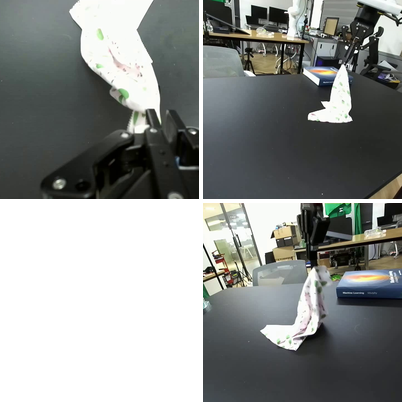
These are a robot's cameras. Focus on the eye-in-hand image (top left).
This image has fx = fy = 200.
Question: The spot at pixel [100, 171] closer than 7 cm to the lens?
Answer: No.

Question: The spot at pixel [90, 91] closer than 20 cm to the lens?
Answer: No.

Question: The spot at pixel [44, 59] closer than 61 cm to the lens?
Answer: Yes.

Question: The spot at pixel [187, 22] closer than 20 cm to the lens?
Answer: No.

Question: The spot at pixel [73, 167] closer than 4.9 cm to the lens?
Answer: No.

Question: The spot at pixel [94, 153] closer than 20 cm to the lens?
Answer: Yes.

